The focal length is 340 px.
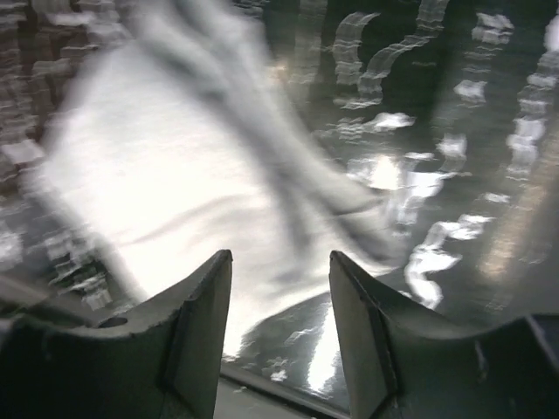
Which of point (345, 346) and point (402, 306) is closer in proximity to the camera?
point (402, 306)

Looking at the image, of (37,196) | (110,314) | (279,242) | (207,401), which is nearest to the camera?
(207,401)

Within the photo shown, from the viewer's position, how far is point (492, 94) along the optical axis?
19.5 centimetres

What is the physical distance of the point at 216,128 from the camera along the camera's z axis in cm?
25.2

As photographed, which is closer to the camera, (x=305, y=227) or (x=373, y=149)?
(x=373, y=149)

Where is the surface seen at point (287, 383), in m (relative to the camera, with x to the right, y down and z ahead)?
(0.005, 0.183, 0.366)

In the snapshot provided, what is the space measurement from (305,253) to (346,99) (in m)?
0.115

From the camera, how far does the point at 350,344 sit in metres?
0.103

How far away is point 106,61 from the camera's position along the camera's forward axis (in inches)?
10.28

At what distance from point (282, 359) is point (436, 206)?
22.2 cm

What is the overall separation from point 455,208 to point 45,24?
1.109 ft

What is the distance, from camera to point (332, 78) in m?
0.219

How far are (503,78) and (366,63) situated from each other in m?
0.077

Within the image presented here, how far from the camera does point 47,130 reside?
0.315 m

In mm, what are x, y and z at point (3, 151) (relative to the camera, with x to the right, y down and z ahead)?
(-286, -63, 346)

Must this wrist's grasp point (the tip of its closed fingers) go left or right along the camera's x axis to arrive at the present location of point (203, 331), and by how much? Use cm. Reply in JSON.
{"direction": "left", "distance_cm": 2.0}

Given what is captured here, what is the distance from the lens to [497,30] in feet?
0.596

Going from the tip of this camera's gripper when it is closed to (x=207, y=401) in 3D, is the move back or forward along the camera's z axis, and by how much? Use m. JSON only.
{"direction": "back", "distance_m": 0.049}

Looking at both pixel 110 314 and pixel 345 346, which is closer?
pixel 345 346

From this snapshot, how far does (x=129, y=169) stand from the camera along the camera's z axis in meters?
0.281

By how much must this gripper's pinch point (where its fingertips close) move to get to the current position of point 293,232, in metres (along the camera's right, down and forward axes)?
(0.009, -0.005, 0.107)

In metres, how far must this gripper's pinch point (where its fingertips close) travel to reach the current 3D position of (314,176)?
0.114

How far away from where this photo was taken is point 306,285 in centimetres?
26.3

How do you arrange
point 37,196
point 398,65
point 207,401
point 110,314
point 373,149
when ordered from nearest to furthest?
point 207,401 → point 398,65 → point 373,149 → point 37,196 → point 110,314

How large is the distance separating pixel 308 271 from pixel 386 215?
0.073m

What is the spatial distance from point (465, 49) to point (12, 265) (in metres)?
0.539

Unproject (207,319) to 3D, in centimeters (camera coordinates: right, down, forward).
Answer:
(-2.2, 3.1, 9.9)
